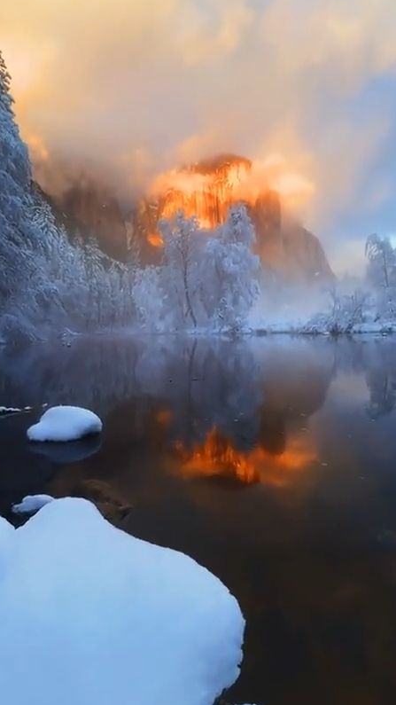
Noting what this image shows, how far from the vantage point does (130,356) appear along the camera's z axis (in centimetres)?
2877

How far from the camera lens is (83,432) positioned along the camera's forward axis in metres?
9.47

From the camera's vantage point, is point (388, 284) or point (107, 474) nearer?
point (107, 474)

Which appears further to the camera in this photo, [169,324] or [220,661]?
[169,324]

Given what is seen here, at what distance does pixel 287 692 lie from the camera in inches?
118

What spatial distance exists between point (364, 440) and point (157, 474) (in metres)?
4.41

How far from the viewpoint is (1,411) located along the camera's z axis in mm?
11972

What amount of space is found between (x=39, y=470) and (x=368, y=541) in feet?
17.4

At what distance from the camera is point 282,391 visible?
14.8 m

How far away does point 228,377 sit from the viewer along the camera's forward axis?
60.5 feet

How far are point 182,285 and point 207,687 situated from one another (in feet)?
185

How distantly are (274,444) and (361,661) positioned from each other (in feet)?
18.4

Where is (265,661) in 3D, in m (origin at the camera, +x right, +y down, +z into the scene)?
(0.50, 2.31, 3.29)

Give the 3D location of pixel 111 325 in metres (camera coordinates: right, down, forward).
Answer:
(-15.07, -4.56, 77.23)

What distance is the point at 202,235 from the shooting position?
5611 centimetres

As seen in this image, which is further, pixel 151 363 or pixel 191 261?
pixel 191 261

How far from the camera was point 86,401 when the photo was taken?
1374 centimetres

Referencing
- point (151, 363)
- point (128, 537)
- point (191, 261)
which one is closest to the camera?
point (128, 537)

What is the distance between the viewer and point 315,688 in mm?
3033

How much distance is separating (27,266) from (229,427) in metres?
15.0

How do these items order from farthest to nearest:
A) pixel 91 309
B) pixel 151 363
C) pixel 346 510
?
pixel 91 309, pixel 151 363, pixel 346 510

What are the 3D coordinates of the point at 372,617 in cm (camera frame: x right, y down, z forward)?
(150, 227, 377)

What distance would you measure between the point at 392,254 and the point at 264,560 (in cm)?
6696
